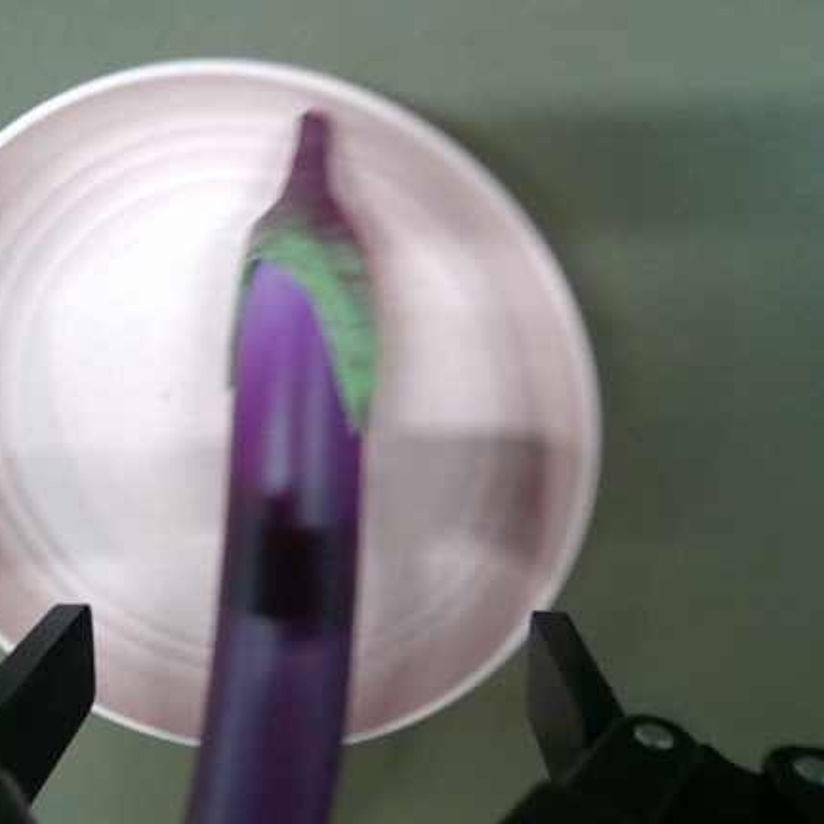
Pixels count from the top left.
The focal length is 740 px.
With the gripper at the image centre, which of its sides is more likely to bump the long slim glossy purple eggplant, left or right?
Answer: Left
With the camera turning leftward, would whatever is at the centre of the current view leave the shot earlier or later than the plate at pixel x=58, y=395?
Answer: Earlier
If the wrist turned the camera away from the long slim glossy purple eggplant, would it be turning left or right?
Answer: Right
